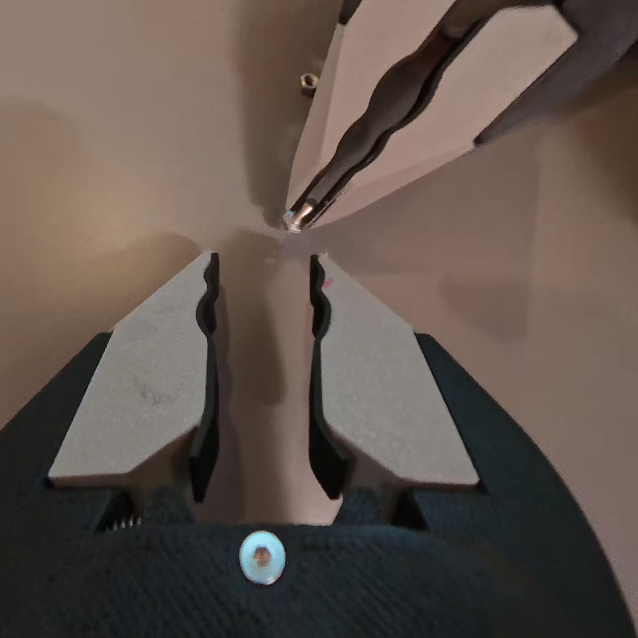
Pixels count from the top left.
Question: What's the z-distance of pixel (x=228, y=66) from the camera?
A: 7 inches B: 3 inches
Answer: A

Question: Depth estimate for pixel (x=368, y=319), please.
A: 4 inches B: 8 inches C: 1 inch D: 2 inches
Answer: A

Question: Of the two, pixel (x=125, y=290) and pixel (x=380, y=491), which one is farther back?
A: pixel (x=380, y=491) B: pixel (x=125, y=290)
Answer: B

Question: Quick one: depth of pixel (x=443, y=490)?
A: 3 inches B: 5 inches
Answer: A

Question: Camera-to-pixel (x=234, y=268) range?
A: 7 inches B: 3 inches
Answer: A

Question: What's the depth of pixel (x=186, y=306) in this frame?
A: 6 inches B: 4 inches
Answer: B

Question: How far off is pixel (x=443, y=490) from pixel (x=228, y=66)?
A: 25 inches B: 8 inches C: 14 inches
Answer: B

